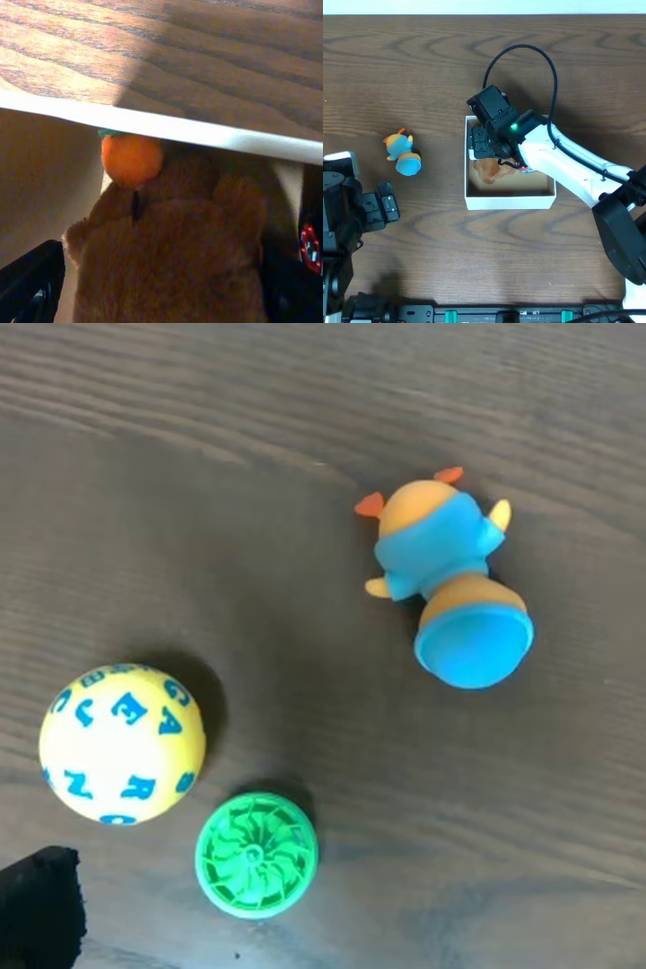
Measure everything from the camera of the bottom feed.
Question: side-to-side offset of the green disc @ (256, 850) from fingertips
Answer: It comes to 4.6 cm left.

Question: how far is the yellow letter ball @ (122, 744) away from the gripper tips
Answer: roughly 16.5 cm

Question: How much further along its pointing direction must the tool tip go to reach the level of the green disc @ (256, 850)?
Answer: Estimated 12.6 cm.

